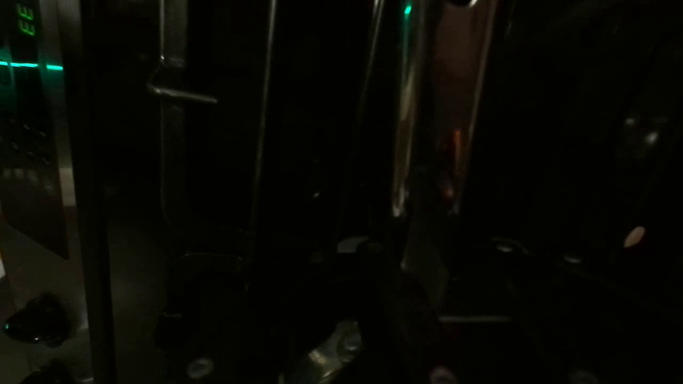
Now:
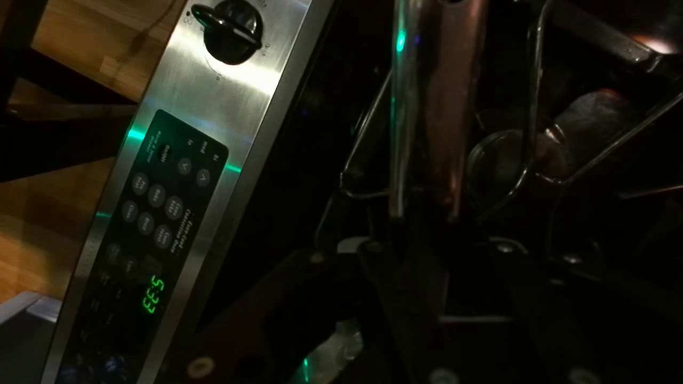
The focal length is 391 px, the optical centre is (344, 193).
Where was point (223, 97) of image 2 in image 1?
out of view
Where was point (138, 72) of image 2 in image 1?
out of view
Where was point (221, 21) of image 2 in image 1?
out of view
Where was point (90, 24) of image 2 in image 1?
out of view
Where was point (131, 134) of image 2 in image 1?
out of view
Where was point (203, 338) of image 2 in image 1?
on the gripper
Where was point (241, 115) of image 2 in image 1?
out of view
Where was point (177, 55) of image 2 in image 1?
out of view
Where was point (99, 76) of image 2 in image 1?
out of view
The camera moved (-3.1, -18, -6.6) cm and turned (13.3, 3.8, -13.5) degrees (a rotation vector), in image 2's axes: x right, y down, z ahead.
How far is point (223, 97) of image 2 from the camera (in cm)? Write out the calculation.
In image 1: out of view, so can't triangulate
Depth by eye ≈ 29.2 cm
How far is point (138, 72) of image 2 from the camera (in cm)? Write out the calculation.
In image 1: out of view, so can't triangulate
Depth by eye ≈ 114.4 cm
